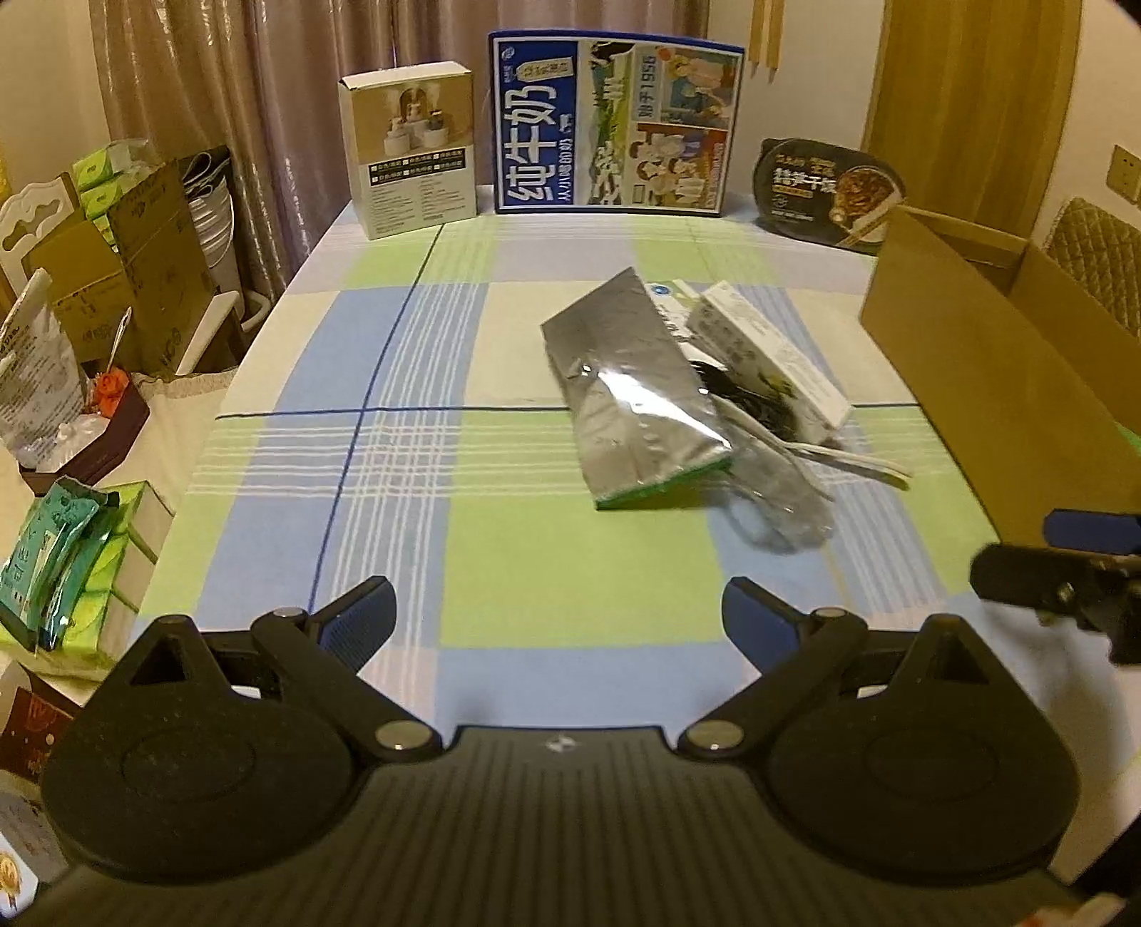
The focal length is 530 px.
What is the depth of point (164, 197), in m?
0.833
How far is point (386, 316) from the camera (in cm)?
43.6
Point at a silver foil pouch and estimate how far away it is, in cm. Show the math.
Position in the image: (647, 429)
Opposite edges: (571, 414), (687, 363)
Size in the image = √((687 − 571)² + (414 − 363)²) = 127 px
Real size ≈ 7.7 cm
Depth = focal length × real size ÷ size in the image = 530 × 7.7 ÷ 127 = 32.1 cm
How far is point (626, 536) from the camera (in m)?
0.291
